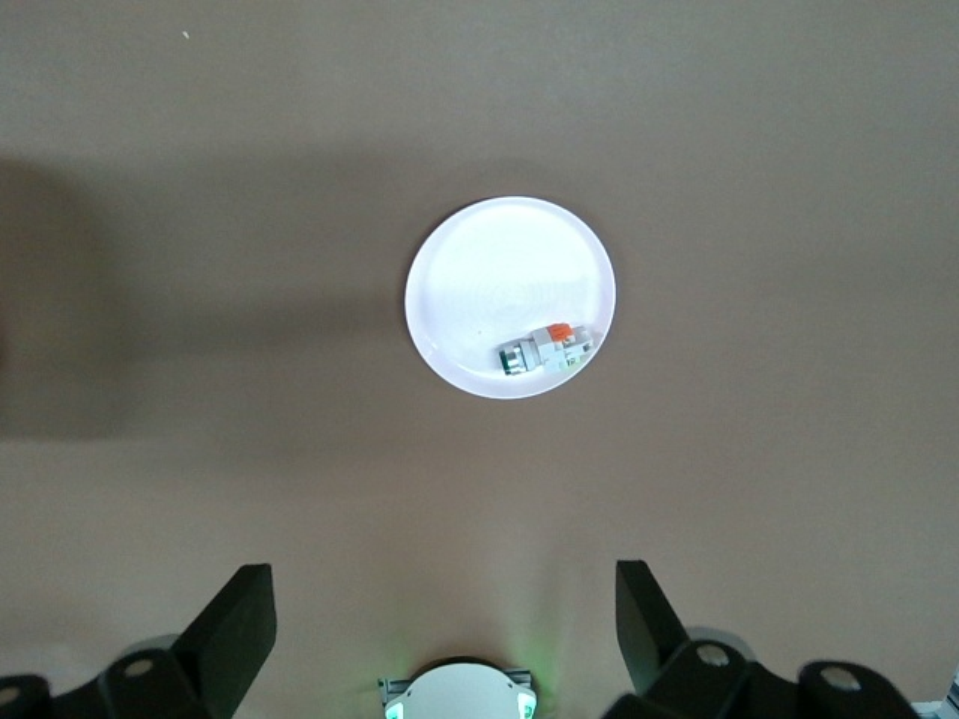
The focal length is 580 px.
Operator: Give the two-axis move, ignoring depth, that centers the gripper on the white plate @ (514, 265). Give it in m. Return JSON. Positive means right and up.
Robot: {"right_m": 0.042, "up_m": 0.103}
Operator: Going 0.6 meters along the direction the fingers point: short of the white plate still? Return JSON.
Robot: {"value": false}
